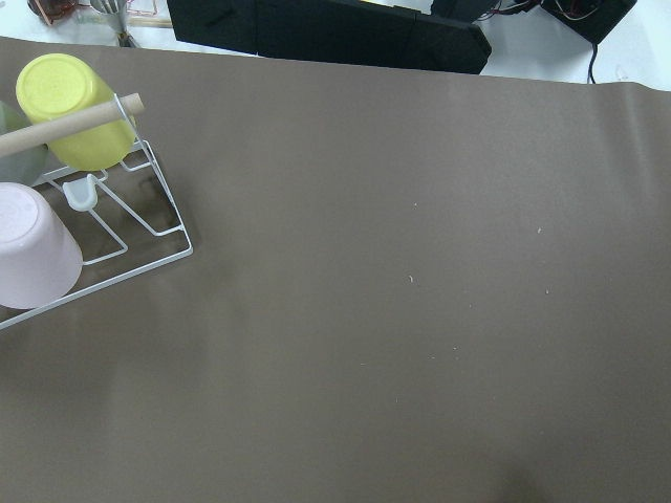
**Question:** Tell me the distance from the viewpoint to the point at <559, 43>. (Unit: centimetres)
**Answer:** Close to 77.2 centimeters.

**Question:** How far away from the viewer does the point at <299, 388> sit (centimetres)?
**Answer:** Roughly 47.5 centimeters from the viewpoint.

**Question:** At what distance from the camera does the point at <483, 134> appear (centimetres)?
**Answer:** 58.3 centimeters, roughly.

**Question:** Could you tell me how far apart the point at <299, 388> and the point at <164, 409> really are (centimetres)?
**Answer:** Estimated: 12.7 centimeters.

**Question:** How far is the point at <164, 409> from where the picture was taken (centimetres)?
**Answer:** About 45.3 centimeters.

**Question:** So how far away from us is the point at <482, 190> in this picture (centimetres)?
**Answer:** Around 56.3 centimeters.

**Question:** does the point at <187, 132> exceed 30 centimeters in distance from the camera
True or false?
**Answer:** true

**Question:** Distance from the point at <353, 189> to the point at <482, 190> (centimetres)?
**Answer:** I'd say 15.1 centimeters.

